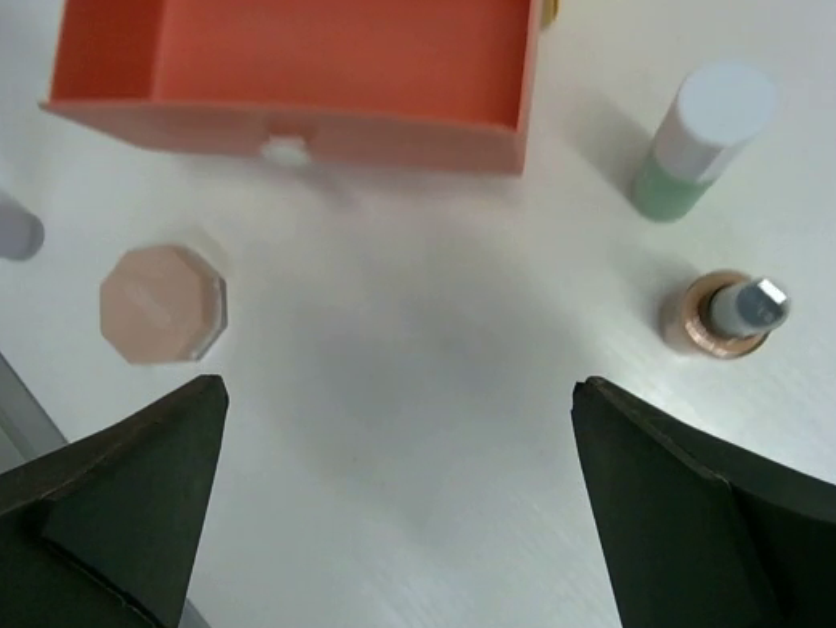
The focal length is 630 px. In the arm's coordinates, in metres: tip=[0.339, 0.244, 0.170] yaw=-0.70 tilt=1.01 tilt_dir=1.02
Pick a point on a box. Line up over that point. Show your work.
Box: at (350, 32)
Where the gripper would land: (481, 385)
Gap right in the image ~ -0.044 m
Gap up in the image ~ 0.154 m
Image right, in the arm's axes = (cos(yaw), sin(yaw)) = (cos(-0.70), sin(-0.70)) = (0.765, -0.644)
Image up, in the arm's axes = (-sin(yaw), cos(yaw)) = (0.644, 0.765)
Move = gap right * image right + gap up * image up = -0.044 * (0.765, -0.644) + 0.154 * (0.644, 0.765) = (0.066, 0.146) m
Target = tip + move = (0.339, 0.244) + (0.066, 0.146) = (0.405, 0.390) m
Distance to move = sqrt(0.066**2 + 0.146**2) = 0.160 m
Lined up already (within 0.02 m)? 0.160 >= 0.02, so no
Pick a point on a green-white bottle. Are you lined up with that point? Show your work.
Green-white bottle: at (724, 105)
Where the gripper would land: (481, 385)
Gap right in the image ~ 0.094 m
Gap up in the image ~ 0.090 m
Image right, in the arm's axes = (cos(yaw), sin(yaw)) = (cos(-0.70), sin(-0.70)) = (0.765, -0.644)
Image up, in the arm's axes = (-sin(yaw), cos(yaw)) = (0.644, 0.765)
Move = gap right * image right + gap up * image up = 0.094 * (0.765, -0.644) + 0.090 * (0.644, 0.765) = (0.130, 0.008) m
Target = tip + move = (0.339, 0.244) + (0.130, 0.008) = (0.469, 0.252) m
Distance to move = sqrt(0.130**2 + 0.008**2) = 0.130 m
Lined up (within 0.02 m)? 0.130 >= 0.02, so no
